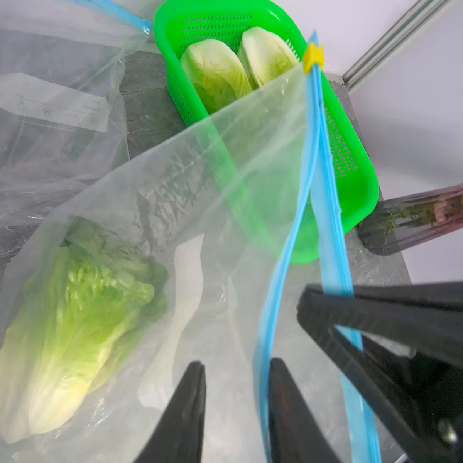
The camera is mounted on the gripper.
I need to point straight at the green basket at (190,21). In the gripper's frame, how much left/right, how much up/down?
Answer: left 5.7 centimetres, then up 16.6 centimetres
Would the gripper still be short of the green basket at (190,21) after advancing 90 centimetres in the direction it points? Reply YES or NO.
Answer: NO
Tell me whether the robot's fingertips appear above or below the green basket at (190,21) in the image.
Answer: below
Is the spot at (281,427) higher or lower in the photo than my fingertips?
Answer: lower
